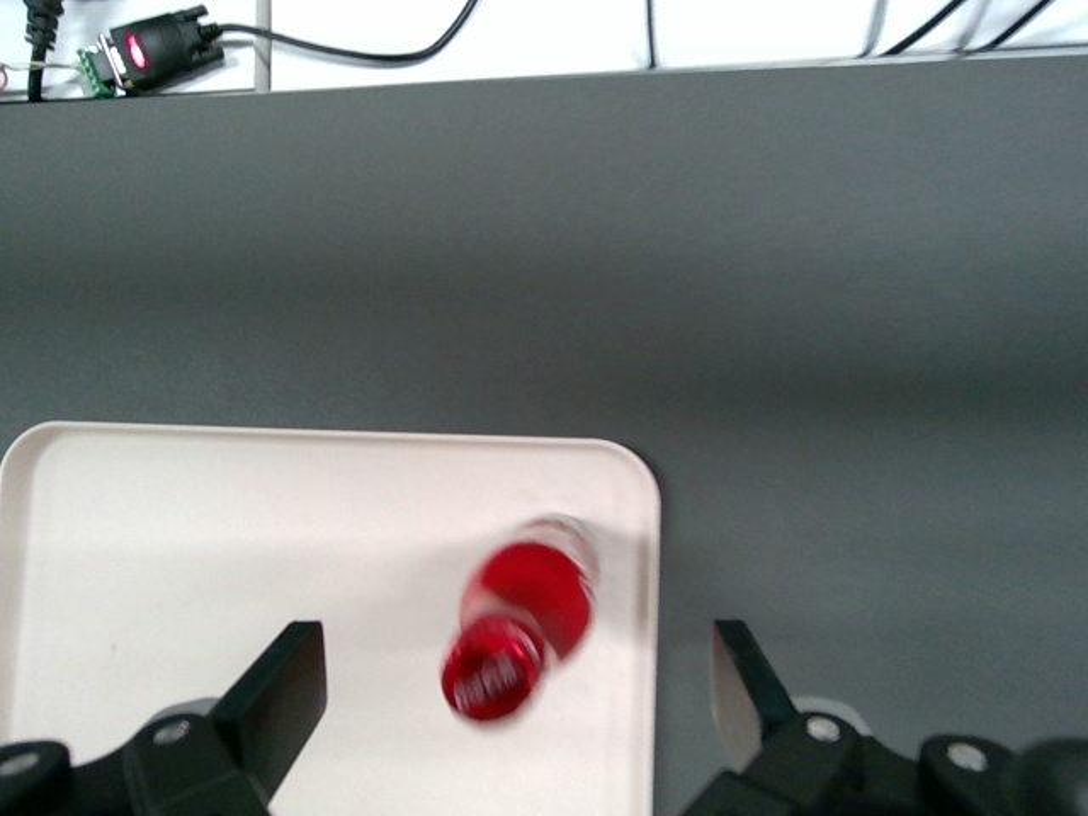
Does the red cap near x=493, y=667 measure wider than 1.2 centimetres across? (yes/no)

yes

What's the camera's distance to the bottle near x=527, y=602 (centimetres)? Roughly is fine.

22 centimetres

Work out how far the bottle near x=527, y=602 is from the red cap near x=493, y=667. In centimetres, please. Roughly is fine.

4 centimetres

